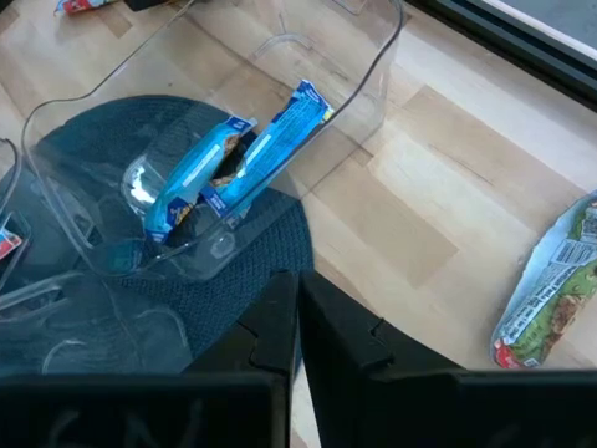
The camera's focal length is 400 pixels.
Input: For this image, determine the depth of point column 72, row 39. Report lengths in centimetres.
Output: 45.9cm
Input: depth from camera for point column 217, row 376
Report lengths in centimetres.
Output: 3.5cm
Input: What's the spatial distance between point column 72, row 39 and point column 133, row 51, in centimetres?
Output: 9.8cm
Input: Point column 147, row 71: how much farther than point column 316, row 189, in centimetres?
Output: 7.9cm
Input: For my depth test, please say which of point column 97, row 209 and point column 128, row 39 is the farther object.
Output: Point column 128, row 39
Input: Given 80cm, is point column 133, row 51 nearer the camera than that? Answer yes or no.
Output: Yes
